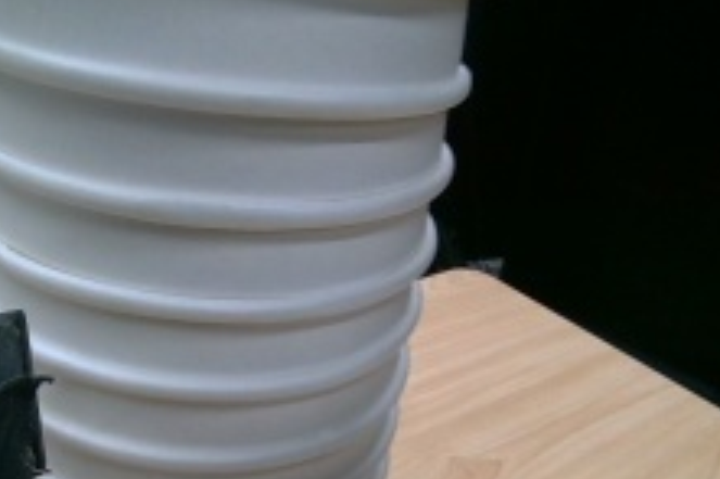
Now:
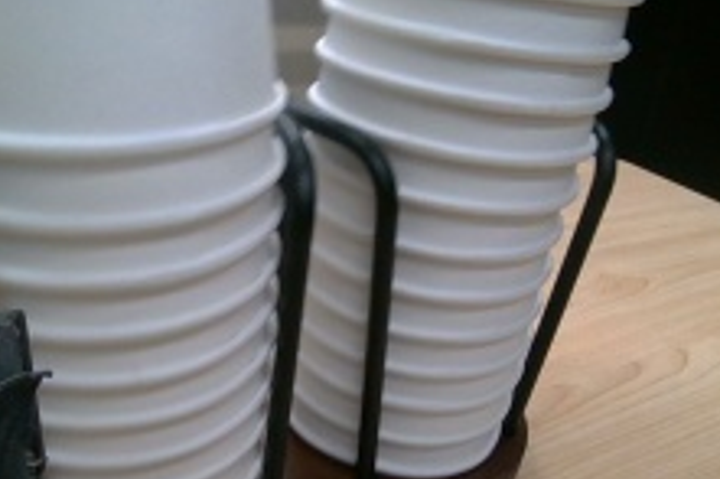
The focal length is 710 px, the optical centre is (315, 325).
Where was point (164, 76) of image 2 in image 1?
out of view
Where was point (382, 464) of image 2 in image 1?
out of view
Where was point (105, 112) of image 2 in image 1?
out of view
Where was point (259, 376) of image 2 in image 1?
out of view
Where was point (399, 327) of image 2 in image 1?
out of view
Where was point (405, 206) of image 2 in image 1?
out of view
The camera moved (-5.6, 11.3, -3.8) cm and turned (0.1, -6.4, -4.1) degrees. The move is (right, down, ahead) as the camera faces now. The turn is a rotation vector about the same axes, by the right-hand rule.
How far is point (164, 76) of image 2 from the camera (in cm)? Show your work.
In image 1: out of view, so can't triangulate
Depth ≈ 13.3 cm
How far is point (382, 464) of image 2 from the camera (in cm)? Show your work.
In image 1: out of view, so can't triangulate
Depth ≈ 24.3 cm
